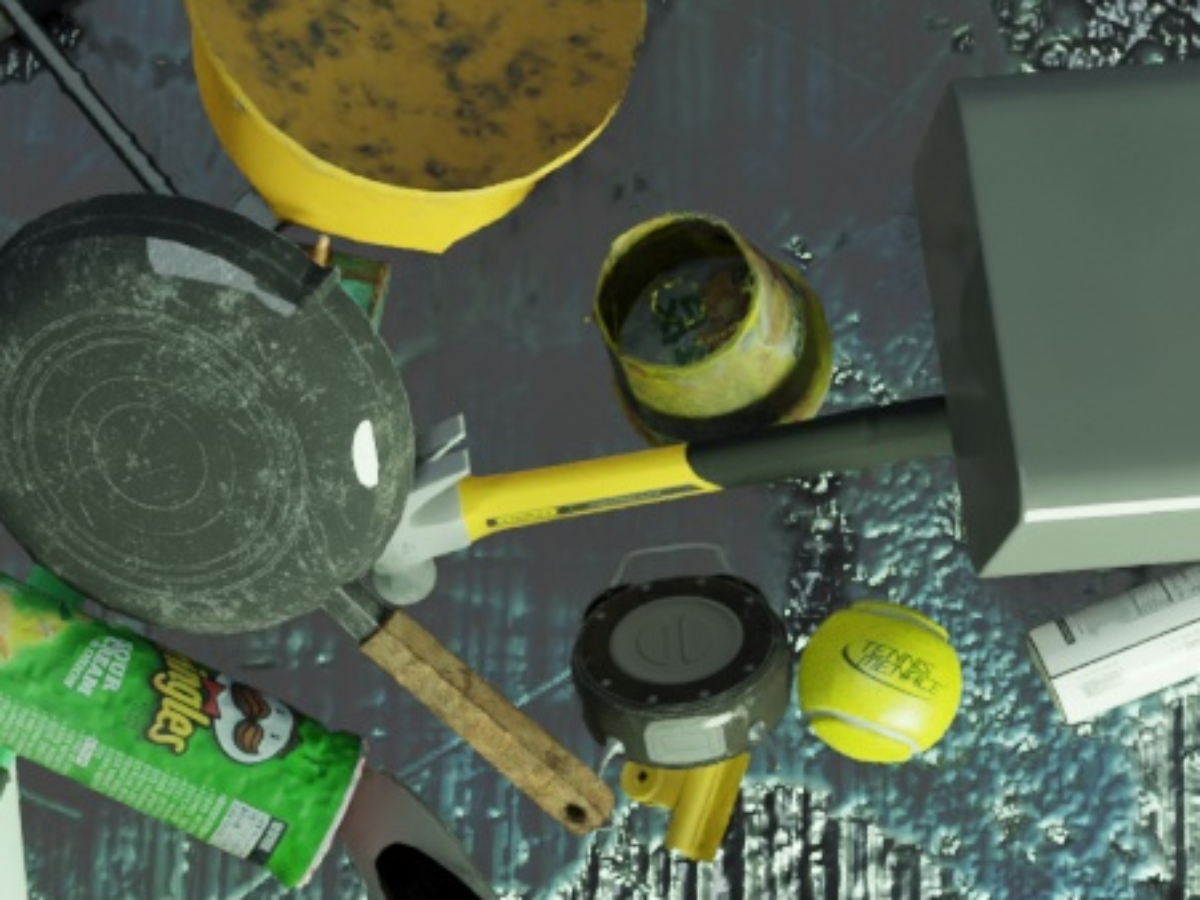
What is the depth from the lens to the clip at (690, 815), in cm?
103.6
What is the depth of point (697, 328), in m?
0.984
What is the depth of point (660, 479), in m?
1.014
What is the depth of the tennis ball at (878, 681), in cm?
100.1
